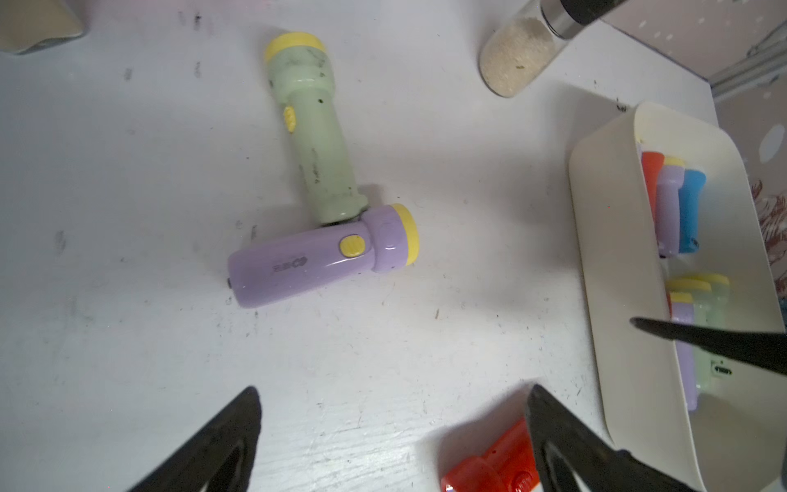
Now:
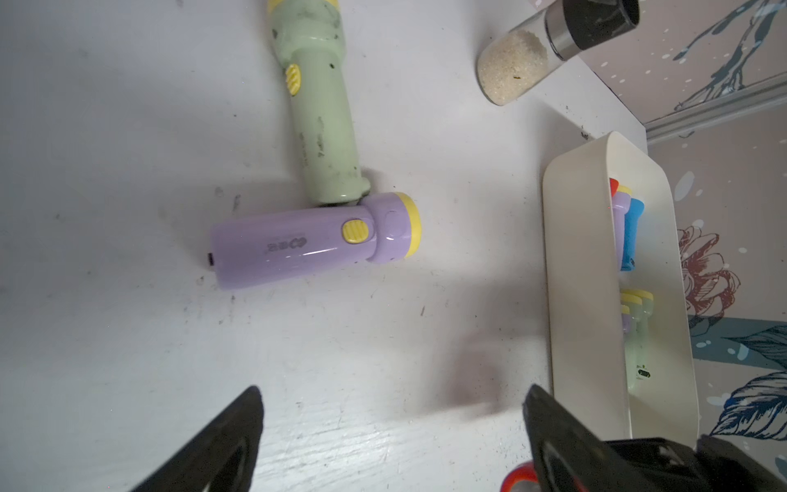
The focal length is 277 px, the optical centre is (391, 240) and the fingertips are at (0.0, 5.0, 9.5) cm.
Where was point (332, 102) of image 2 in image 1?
[323, 133]
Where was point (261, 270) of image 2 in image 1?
[271, 289]
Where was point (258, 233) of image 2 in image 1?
[264, 257]
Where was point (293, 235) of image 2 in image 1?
[295, 255]
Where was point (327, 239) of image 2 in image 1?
[326, 256]
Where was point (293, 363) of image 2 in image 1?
[312, 367]
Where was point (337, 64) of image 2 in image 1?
[326, 98]
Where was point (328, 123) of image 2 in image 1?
[321, 152]
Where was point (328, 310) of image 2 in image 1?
[342, 318]
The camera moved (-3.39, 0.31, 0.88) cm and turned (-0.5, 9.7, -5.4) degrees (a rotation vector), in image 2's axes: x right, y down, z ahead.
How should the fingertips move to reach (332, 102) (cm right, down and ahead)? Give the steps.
Match in image 1: (323, 133)
Lens distortion: small
Without the rotation = (323, 133) rotated by (0.5, -9.7, 5.4) degrees = (282, 116)
Shift in x = 282 − 332 = -50 px
Pixels from centre = 282 − 391 = -109 px
Depth = (focal length × move right − pixels from centre × move ahead) / shift = (277 × (-3.39) − (-109) × 0.88) / (-50) = (-939.03 − (-95.92)) / (-50) = -843.11 / (-50) = 16.9 cm
Right of the camera ≈ -3.6 cm
Down from the camera ≈ -7.9 cm
From the fingertips = (right, down, depth) − fingertips = (-3.6, -7.9, 16.9) − (0.0, 5.0, 9.5) = (-3.6, -12.9, 7.4) cm
Would the fingertips close on that exact spot? no
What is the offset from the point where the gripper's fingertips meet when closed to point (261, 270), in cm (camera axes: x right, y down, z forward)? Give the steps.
Match in image 1: (271, 289)
Lens distortion: small
Without the rotation = (271, 289) rotated by (0.5, -9.7, 5.4) degrees = (206, 276)
Shift in x = 206 − 261 = -55 px
Pixels from centre = 206 − 391 = -185 px
Depth = (focal length × move right − pixels from centre × move ahead) / shift = (277 × (-3.39) − (-185) × 0.88) / (-55) = (-939.03 − (-162.8)) / (-55) = -776.23 / (-55) = 14.1 cm
Right of the camera = (x − centre x) × depth / focal length = (261 − 391) × 14.1 / 277 = -6.6 cm
Down from the camera = (y − centre y) × depth / focal length = (270 − 240) × 14.1 / 277 = 1.5 cm
From the fingertips = (right, down, depth) − fingertips = (-6.6, 1.5, 14.1) − (0.0, 5.0, 9.5) = (-6.6, -3.5, 4.6) cm
Would the fingertips close on that exact spot? no
